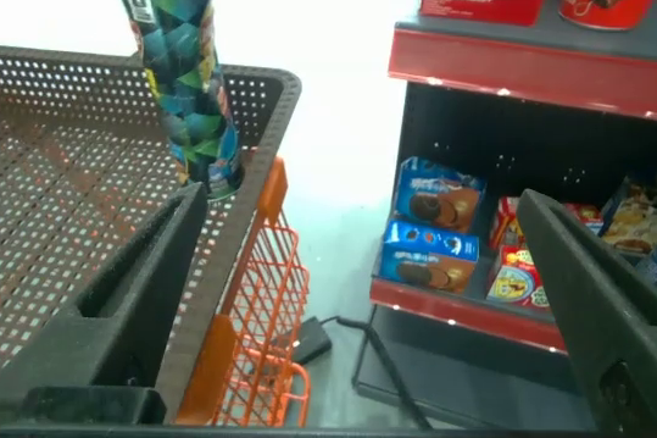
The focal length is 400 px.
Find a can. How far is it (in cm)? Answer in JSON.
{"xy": [172, 22], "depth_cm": 25.0}
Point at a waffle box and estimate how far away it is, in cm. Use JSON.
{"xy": [429, 254], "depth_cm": 59.5}
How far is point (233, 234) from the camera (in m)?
0.277
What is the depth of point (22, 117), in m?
0.465
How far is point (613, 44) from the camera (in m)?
0.319
